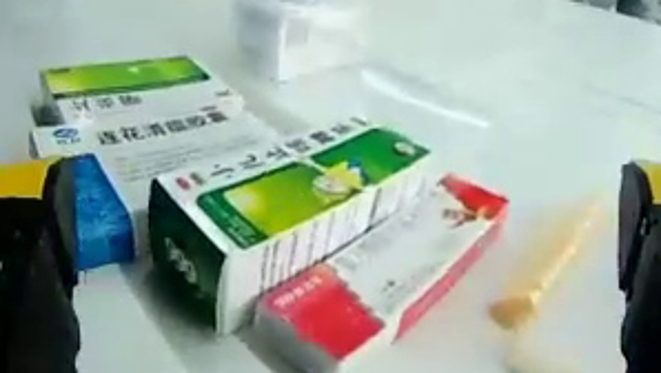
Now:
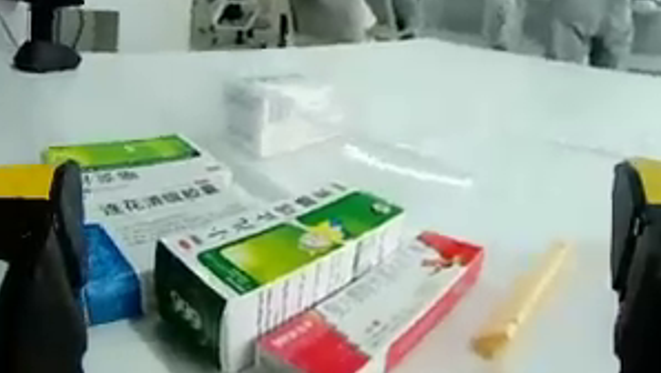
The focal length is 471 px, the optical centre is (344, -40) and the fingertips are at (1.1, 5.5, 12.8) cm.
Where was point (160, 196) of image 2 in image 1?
[163, 124]
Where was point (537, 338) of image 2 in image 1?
[563, 308]
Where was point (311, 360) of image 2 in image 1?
[317, 323]
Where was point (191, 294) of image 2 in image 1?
[188, 243]
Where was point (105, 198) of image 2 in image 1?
[103, 125]
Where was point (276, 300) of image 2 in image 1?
[282, 253]
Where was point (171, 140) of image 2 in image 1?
[180, 62]
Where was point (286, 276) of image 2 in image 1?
[296, 227]
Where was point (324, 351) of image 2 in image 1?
[333, 313]
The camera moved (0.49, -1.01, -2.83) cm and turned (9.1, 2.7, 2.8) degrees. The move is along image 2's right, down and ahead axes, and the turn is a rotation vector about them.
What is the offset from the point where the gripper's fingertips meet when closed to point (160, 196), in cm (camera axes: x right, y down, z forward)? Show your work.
Match in image 1: (163, 124)
Lens distortion: too large to triangulate
Depth by eye ≈ 24.4 cm
Right of the camera ≈ -11.2 cm
Down from the camera ≈ 14.3 cm
From the fingertips = (right, down, depth) - fingertips = (-11.2, 14.3, 24.4) - (1.1, 5.5, 12.8) = (-12.3, 8.8, 11.6) cm
Between the fingers? no
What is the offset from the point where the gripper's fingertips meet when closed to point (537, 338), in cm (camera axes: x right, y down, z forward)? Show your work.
Match in image 1: (563, 308)
Lens distortion: too large to triangulate
Depth by eye ≈ 15.8 cm
Right of the camera ≈ 9.3 cm
Down from the camera ≈ 18.3 cm
From the fingertips = (right, down, depth) - fingertips = (9.3, 18.3, 15.8) - (1.1, 5.5, 12.8) = (8.2, 12.8, 3.0) cm
Between the fingers? no
